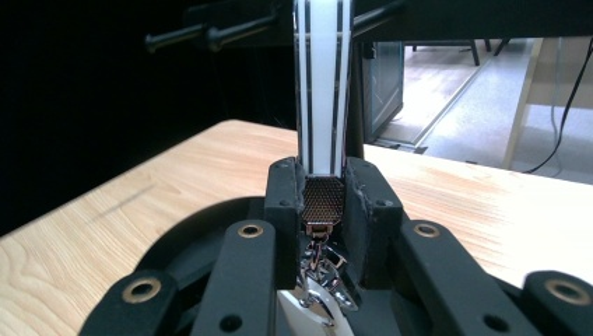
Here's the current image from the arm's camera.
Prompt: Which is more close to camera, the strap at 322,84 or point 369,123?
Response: The strap at 322,84.

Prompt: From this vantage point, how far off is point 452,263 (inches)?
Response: ~2.4 inches.

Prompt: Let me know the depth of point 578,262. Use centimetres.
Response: ~21.5 centimetres.

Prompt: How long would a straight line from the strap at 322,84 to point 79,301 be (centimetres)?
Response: ~28.4 centimetres.

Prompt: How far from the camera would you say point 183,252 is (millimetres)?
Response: ~272 millimetres.

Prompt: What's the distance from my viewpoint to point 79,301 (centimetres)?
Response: ~25.1 centimetres.

